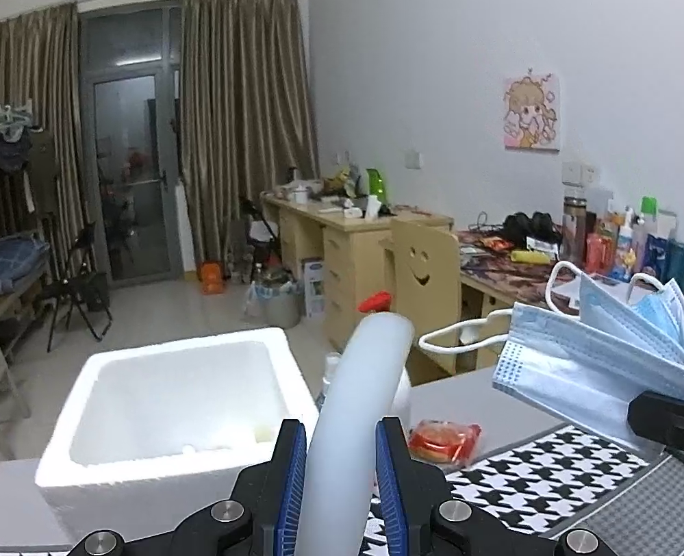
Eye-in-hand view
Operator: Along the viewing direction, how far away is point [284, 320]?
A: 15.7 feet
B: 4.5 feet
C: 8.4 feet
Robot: C
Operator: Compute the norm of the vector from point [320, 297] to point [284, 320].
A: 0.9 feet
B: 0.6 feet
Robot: A
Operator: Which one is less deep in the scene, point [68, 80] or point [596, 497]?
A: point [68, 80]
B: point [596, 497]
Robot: B
